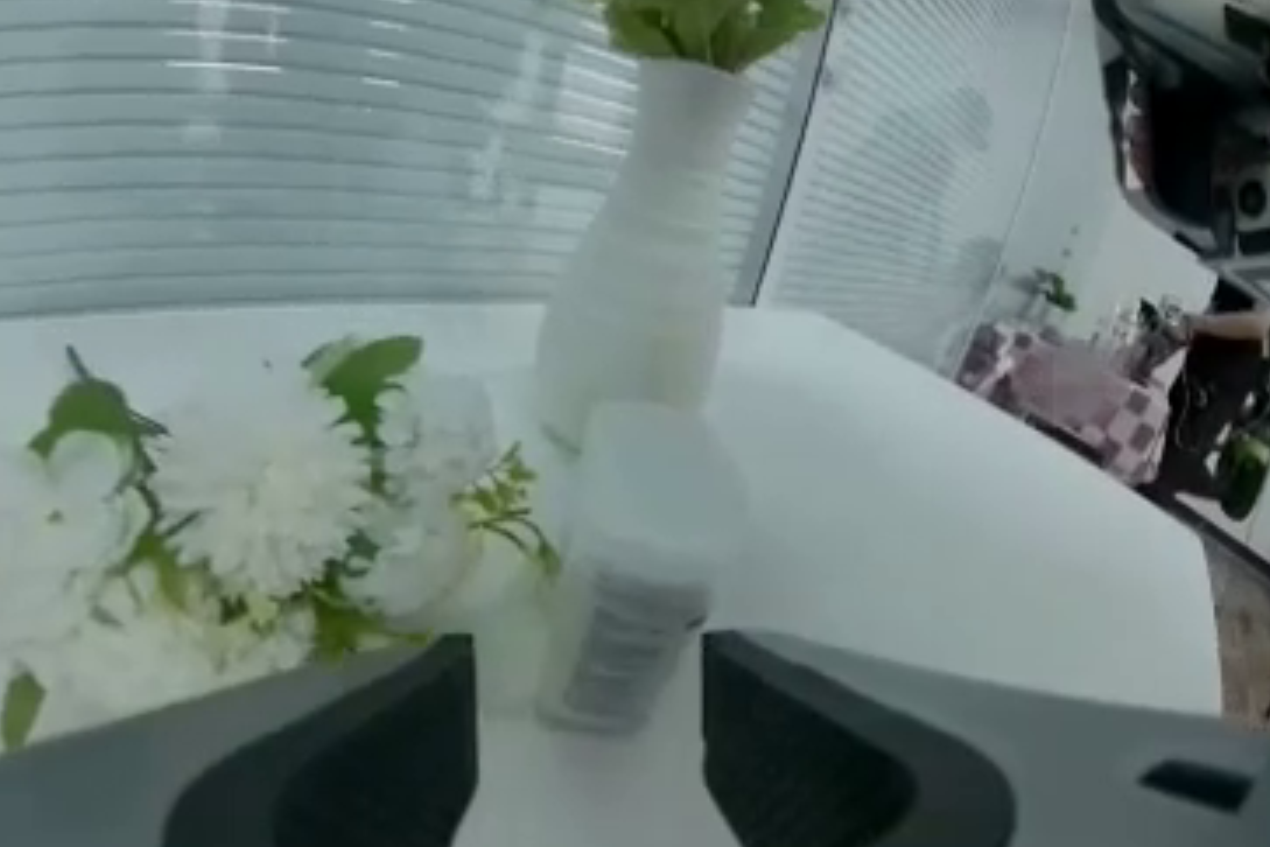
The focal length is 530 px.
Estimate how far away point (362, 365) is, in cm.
15.4
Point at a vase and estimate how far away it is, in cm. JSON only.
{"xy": [648, 253], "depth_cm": 24.6}
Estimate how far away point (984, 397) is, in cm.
162.5
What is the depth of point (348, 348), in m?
0.154
